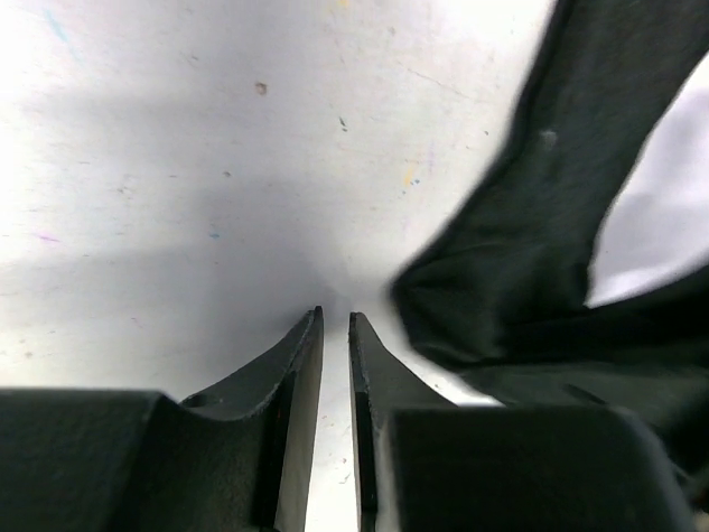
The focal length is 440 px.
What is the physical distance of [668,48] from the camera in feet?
0.57

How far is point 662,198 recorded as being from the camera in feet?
0.76

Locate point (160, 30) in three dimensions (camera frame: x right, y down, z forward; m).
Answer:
(-0.041, -0.050, 0.091)

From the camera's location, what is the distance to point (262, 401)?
7.2cm

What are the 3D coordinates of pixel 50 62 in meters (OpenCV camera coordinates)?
(-0.059, -0.040, 0.085)

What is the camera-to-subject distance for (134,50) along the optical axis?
91 millimetres

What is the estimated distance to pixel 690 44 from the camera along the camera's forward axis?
6.93 inches

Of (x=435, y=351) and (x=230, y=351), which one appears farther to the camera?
(x=435, y=351)

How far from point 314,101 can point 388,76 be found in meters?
0.02

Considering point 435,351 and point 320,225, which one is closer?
point 320,225

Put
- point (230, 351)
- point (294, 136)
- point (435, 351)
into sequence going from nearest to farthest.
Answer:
point (294, 136)
point (230, 351)
point (435, 351)

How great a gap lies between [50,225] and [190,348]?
5.2 cm

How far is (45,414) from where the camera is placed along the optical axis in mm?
33

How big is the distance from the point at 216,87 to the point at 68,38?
29 mm

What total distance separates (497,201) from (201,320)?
0.378ft

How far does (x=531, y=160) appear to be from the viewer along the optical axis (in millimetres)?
164

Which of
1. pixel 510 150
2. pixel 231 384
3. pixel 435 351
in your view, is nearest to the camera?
pixel 231 384

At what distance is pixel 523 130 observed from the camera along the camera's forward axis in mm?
161

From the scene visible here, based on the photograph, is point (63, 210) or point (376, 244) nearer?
point (63, 210)

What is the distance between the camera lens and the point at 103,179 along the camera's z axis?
0.10 metres

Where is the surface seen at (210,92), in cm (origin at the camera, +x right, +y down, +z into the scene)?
(-3.4, -4.1, 10.2)

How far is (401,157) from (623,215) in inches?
5.85

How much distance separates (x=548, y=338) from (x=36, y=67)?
0.652 ft
